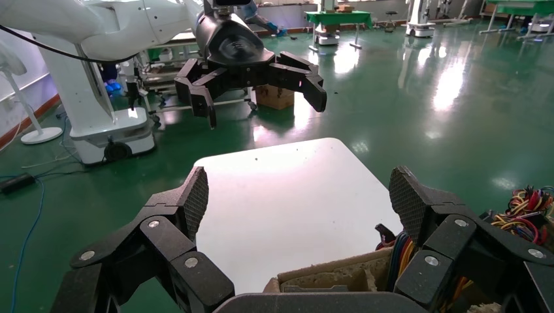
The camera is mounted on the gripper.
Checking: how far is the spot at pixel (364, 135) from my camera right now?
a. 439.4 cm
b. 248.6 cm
b
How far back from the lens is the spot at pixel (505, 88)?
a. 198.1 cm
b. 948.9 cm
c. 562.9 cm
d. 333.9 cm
d
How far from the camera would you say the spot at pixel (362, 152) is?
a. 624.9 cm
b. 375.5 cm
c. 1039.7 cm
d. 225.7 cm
d
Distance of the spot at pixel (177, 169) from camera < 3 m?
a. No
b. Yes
b
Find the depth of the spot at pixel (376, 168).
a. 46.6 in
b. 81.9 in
b
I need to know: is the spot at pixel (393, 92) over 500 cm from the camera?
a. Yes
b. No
b
